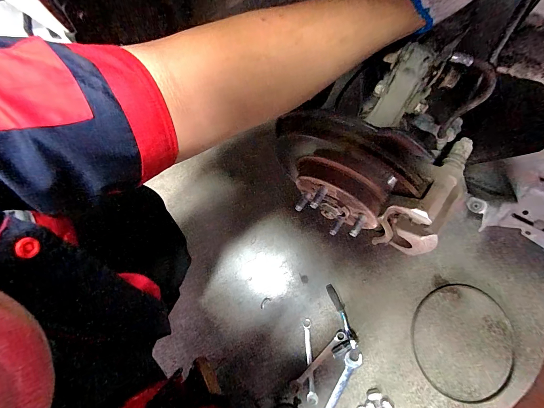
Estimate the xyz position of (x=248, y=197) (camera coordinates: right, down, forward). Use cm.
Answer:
(-6.6, -1.7, 80.6)

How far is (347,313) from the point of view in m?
0.712

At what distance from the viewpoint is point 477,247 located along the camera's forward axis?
741 millimetres

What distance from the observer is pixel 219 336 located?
69.8 centimetres

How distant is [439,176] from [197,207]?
62.0 cm

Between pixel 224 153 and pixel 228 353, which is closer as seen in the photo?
pixel 228 353

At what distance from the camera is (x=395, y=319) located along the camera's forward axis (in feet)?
2.322

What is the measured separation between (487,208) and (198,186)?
695mm

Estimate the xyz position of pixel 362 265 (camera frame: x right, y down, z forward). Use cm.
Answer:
(23.4, 15.8, 74.2)

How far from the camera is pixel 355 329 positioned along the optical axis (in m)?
0.701

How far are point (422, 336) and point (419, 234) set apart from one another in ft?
1.559

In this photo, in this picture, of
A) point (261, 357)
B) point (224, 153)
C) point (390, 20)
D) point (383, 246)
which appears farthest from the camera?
point (224, 153)

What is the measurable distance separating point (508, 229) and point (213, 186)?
2.587ft

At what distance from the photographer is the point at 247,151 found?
0.818 metres

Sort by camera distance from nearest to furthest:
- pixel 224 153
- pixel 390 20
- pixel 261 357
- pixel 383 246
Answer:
pixel 390 20
pixel 261 357
pixel 383 246
pixel 224 153

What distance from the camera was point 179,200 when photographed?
2.624ft

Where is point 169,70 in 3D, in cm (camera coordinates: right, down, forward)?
(-7.8, -10.2, 22.0)

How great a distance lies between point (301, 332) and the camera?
2.272 feet

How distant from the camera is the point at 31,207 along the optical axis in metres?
0.189

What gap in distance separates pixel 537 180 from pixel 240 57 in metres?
0.834

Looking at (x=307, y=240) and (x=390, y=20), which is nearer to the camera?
(x=390, y=20)

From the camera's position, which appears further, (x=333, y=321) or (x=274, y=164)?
(x=274, y=164)

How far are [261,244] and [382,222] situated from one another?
427mm
